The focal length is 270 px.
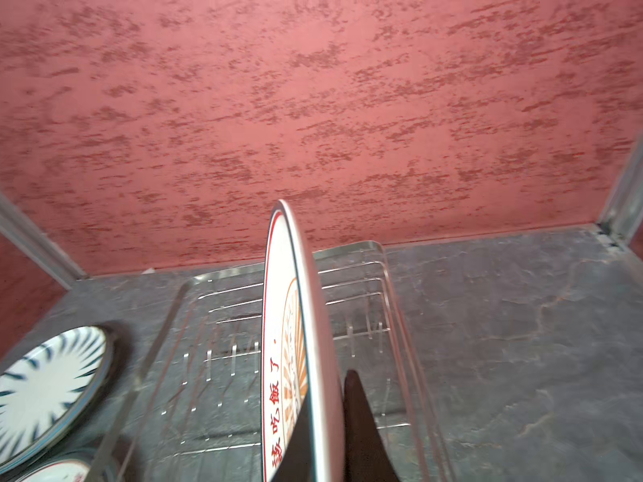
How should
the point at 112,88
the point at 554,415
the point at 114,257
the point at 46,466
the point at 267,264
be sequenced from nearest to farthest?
1. the point at 267,264
2. the point at 554,415
3. the point at 46,466
4. the point at 112,88
5. the point at 114,257

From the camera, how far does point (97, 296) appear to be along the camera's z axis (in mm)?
646

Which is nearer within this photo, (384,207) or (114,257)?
(384,207)

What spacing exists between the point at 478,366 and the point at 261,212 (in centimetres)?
42.9

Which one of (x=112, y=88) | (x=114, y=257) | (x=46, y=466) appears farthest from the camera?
(x=114, y=257)

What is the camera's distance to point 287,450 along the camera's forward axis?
66 millimetres

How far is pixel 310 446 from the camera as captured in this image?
0.067 metres

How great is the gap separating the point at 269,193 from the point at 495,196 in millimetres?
407

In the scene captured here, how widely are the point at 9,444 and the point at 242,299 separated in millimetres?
347

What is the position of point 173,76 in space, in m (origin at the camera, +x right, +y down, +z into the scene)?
(-0.216, -0.227, 0.401)

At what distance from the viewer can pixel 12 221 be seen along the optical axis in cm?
62.6

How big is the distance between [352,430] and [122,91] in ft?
1.778

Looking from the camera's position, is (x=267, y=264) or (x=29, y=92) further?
(x=29, y=92)

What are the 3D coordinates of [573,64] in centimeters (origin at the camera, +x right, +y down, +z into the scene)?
(33.1, -21.6, 33.8)

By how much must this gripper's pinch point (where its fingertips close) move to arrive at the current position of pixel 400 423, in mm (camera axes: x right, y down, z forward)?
(91, 151, 222)

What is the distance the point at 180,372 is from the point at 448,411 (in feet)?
1.295

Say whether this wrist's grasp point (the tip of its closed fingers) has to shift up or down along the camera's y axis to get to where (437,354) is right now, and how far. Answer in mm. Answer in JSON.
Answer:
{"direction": "down", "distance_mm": 94}

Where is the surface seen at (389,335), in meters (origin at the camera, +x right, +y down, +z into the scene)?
(0.100, 0.130, 0.397)

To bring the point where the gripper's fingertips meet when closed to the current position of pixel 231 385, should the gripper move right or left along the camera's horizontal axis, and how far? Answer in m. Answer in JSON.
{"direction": "left", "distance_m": 0.133}

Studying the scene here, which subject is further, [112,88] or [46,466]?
[112,88]

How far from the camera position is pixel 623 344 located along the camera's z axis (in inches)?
12.39

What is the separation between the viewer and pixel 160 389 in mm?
431

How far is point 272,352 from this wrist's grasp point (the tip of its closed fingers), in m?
0.110

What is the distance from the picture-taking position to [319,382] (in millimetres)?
63

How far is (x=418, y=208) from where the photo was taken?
494mm

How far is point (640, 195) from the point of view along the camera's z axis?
40.9 cm

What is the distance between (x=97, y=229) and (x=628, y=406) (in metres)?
0.924
